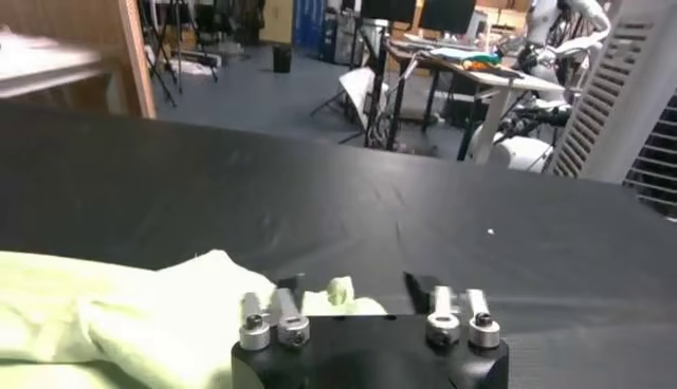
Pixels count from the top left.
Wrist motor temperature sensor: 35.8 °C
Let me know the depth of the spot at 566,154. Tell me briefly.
I'd estimate 46.6 inches.

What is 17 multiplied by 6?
102

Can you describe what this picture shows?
A gripper is over a black surface with pale green fabric at the left, and a cluttered room with a desk, monitors and white robotic equipment is in the background.

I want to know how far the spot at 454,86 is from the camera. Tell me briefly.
Around 144.5 inches.

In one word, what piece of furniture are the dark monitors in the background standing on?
Desk

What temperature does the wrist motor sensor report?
35.8 °C

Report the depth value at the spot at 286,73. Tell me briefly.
That's 193.1 inches.

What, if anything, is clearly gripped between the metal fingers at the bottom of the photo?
Nothing clearly gripped

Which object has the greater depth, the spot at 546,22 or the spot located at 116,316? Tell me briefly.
Probably the spot at 546,22.

